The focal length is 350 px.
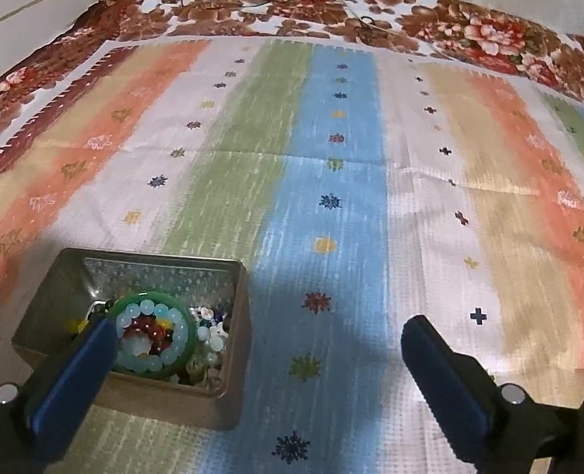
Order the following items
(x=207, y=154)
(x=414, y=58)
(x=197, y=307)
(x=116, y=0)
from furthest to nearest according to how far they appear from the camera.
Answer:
1. (x=116, y=0)
2. (x=414, y=58)
3. (x=207, y=154)
4. (x=197, y=307)

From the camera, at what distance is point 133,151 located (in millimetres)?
409

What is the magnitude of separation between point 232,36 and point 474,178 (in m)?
0.602

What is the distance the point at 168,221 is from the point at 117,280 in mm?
100

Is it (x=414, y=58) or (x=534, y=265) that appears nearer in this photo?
(x=534, y=265)

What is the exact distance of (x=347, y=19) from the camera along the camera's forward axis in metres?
0.769

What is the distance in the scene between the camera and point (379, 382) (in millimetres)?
227

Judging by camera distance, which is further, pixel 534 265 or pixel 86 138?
pixel 86 138

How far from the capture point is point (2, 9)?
598 mm

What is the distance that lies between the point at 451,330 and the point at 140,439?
244 mm

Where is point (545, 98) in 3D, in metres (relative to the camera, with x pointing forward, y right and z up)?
(0.582, 0.569, 0.294)

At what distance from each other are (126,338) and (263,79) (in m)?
0.459

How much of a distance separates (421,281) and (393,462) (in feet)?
0.507

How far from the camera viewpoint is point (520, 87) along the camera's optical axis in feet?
1.963

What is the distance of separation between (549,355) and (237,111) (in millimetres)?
475

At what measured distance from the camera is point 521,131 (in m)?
0.471

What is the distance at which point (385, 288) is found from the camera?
0.284 meters

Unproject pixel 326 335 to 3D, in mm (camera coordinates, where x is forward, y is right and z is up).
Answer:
(255, 26, -74)

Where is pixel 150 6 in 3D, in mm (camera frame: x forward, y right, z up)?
(835, -416, 702)

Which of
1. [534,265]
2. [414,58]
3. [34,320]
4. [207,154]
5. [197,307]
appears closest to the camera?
[34,320]

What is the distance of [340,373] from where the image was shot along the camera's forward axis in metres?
0.233

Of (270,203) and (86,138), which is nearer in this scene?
(270,203)

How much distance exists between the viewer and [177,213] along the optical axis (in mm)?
339
